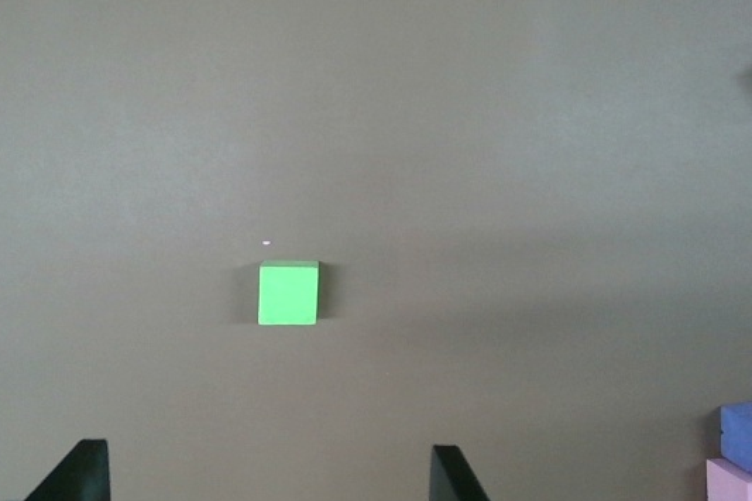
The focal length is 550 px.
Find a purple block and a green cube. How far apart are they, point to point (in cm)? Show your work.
Purple block: pixel (731, 428), depth ≈ 60.9 cm
Green cube: pixel (289, 284), depth ≈ 56.0 cm
Gap in the image plane ≈ 52.1 cm
Depth gap = 60.9 − 56.0 = 4.9 cm
Distance = √(gap in the image plane² + depth gap²) = √(52.1² + 4.9²) = 52.3 cm
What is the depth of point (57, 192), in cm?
60.9
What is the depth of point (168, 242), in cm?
61.2
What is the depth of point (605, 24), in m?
0.576
